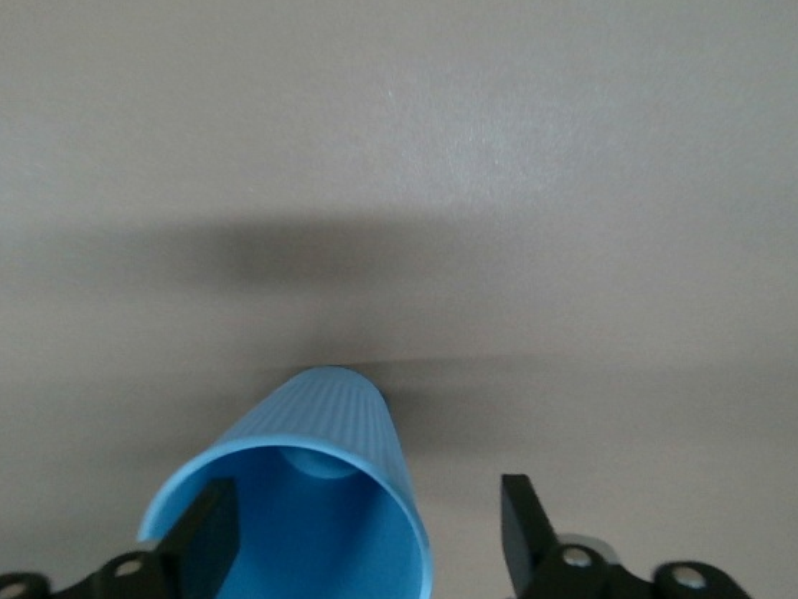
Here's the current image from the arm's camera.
- Please report the left/right offset of the blue cup at column 333, row 562 from the gripper.
- Left 1.6 cm.
- How far ahead along the tool axis is the blue cup at column 333, row 562 from the TCP?
- About 4.3 cm.
- In the camera on the hand, the blue cup at column 333, row 562 is how much up or down from the gripper center line?
- Down 4.9 cm.
